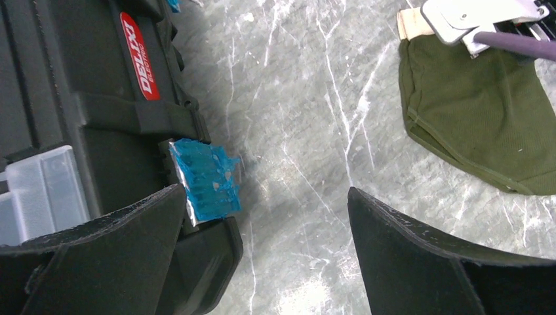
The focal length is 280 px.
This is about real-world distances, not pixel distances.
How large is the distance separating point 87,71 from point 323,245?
285mm

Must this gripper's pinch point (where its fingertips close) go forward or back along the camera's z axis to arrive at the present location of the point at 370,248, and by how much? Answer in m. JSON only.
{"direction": "back", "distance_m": 0.036}

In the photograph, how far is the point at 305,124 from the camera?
0.35 metres

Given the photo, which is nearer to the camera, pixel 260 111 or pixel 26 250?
pixel 26 250

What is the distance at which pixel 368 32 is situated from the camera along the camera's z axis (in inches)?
13.82

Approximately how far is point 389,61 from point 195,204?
28.7 cm

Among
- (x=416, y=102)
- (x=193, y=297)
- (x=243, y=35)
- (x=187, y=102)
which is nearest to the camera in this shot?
(x=193, y=297)

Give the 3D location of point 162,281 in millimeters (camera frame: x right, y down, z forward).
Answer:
(-50, 53, 121)

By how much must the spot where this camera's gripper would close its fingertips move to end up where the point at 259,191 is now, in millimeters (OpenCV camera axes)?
(-15, 23, 200)

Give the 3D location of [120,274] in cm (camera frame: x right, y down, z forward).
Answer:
(-5.0, 3.7, 8.9)

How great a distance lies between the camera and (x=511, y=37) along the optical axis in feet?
0.67

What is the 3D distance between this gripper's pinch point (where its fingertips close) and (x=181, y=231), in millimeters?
95

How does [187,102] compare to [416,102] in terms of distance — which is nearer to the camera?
[187,102]

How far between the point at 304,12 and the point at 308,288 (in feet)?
1.12

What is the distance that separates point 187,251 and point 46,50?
0.14m

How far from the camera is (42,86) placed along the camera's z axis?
157 mm

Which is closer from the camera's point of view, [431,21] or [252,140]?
[431,21]

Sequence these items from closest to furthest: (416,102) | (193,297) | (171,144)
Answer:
(193,297)
(171,144)
(416,102)

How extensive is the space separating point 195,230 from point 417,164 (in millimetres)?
263

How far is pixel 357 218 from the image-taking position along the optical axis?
0.432ft

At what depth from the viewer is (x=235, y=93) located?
361 millimetres

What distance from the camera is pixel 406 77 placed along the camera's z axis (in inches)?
13.20

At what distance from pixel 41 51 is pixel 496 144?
0.41 metres

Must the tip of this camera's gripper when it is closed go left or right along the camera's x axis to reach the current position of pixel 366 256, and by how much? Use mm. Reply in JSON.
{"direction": "right", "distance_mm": 44}

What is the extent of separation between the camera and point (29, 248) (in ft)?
0.21

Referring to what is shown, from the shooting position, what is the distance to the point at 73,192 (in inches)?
5.94

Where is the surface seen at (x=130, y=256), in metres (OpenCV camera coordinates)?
(-0.050, 0.033, 0.095)
